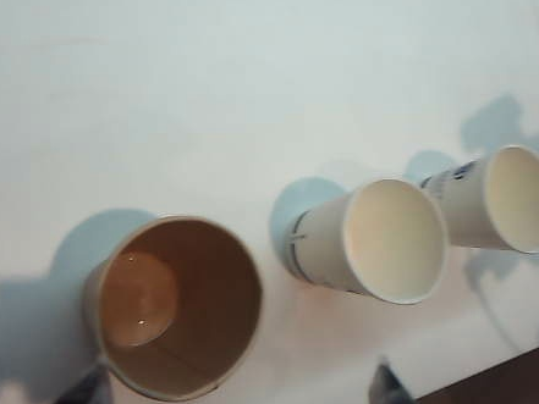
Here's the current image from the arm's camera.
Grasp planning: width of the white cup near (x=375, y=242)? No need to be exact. 65 mm
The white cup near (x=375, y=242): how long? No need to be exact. 93 mm
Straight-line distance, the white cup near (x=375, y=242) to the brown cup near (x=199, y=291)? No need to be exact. 104 mm
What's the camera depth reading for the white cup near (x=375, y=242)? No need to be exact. 322 mm
